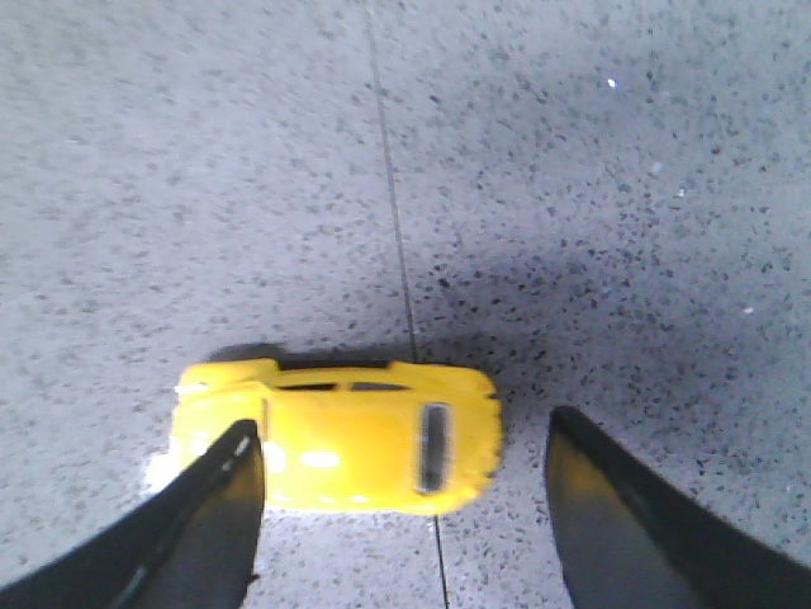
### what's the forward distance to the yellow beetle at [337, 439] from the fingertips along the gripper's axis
50 millimeters forward.

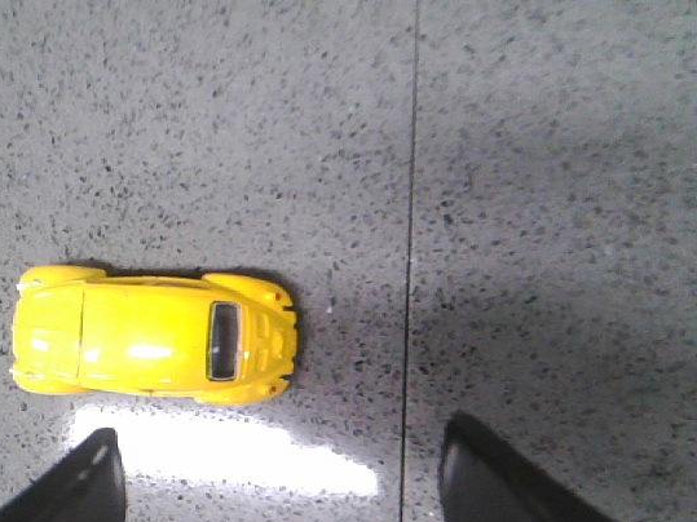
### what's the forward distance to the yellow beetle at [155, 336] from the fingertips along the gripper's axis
92 millimeters forward.

